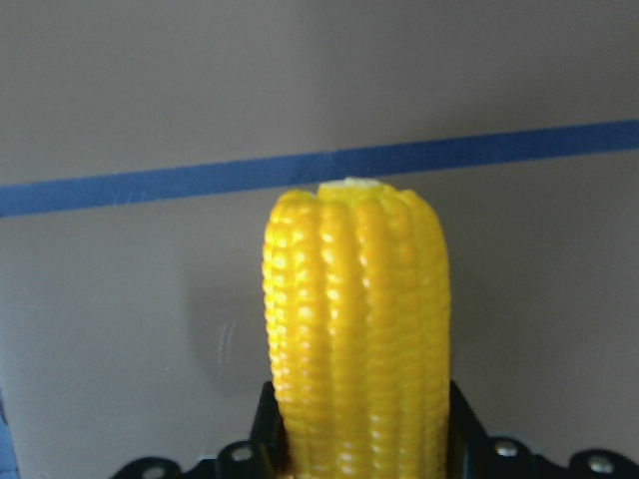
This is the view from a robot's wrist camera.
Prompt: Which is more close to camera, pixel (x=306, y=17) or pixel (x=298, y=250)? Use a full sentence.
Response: Between pixel (x=306, y=17) and pixel (x=298, y=250), the one that comes first in depth is pixel (x=298, y=250).

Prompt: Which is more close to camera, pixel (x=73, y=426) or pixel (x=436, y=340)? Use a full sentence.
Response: Between pixel (x=73, y=426) and pixel (x=436, y=340), the one that comes first in depth is pixel (x=436, y=340).

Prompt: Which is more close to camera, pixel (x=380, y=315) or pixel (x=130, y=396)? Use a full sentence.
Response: Between pixel (x=380, y=315) and pixel (x=130, y=396), the one that comes first in depth is pixel (x=380, y=315).

